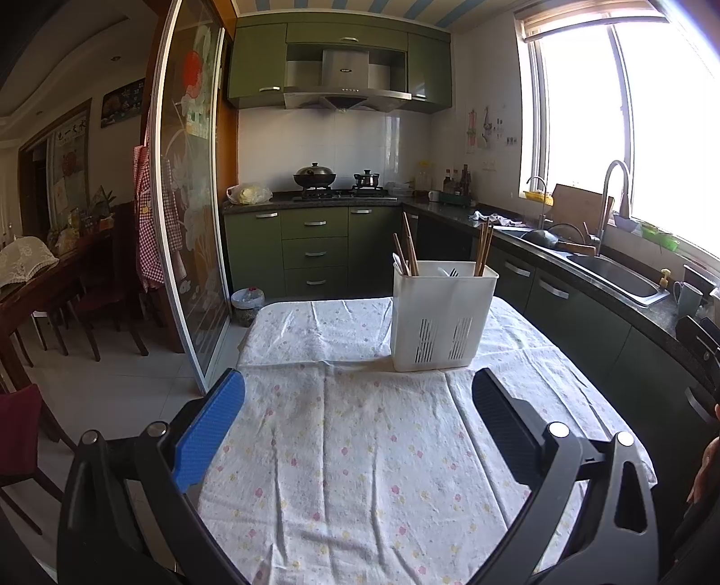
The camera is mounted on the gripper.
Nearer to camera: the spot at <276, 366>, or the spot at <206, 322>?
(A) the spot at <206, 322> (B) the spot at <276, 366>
B
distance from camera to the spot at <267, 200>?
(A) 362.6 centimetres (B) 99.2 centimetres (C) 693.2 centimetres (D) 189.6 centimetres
D
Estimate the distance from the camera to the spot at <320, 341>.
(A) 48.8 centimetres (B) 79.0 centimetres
A
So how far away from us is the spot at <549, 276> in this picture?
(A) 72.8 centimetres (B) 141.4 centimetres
A
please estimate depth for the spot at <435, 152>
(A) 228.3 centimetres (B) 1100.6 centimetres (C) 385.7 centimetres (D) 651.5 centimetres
A
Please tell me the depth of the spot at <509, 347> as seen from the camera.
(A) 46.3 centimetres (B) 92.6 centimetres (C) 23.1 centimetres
A
